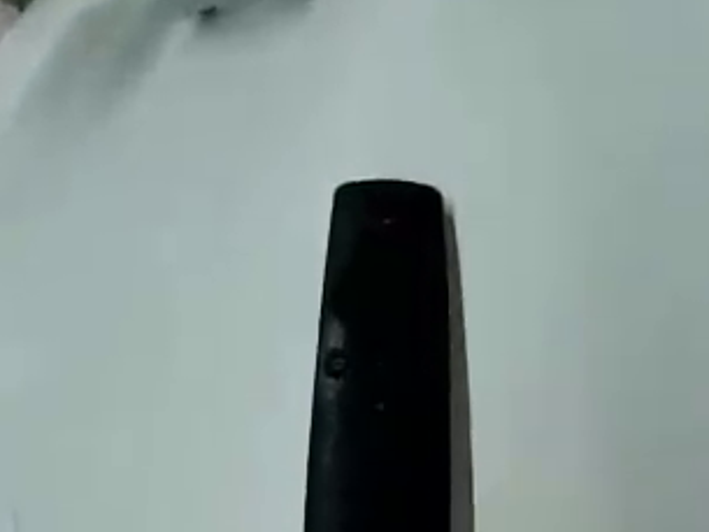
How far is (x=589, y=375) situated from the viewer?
0.135m

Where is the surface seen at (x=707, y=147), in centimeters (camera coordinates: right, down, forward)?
(13.8, -5.1, 15.4)

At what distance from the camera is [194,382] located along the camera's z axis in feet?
0.587

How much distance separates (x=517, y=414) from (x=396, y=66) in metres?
0.169

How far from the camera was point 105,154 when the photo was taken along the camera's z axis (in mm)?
278

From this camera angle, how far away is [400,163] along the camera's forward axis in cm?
19.4

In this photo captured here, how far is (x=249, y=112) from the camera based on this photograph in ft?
0.796

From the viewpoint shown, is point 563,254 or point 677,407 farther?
point 563,254

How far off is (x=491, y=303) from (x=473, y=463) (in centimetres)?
5.2

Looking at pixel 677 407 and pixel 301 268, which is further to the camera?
pixel 301 268

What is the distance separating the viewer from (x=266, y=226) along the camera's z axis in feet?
0.661

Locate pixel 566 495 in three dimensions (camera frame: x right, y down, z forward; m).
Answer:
(0.061, 0.065, 0.121)

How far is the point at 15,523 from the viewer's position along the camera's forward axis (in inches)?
7.05

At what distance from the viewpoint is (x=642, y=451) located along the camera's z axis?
11.8 cm

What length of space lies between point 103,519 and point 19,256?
19.1 centimetres

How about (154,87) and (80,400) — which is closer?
(80,400)

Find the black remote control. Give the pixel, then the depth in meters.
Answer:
[380,419], 0.125 meters

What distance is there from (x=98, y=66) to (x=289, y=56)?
0.217 metres
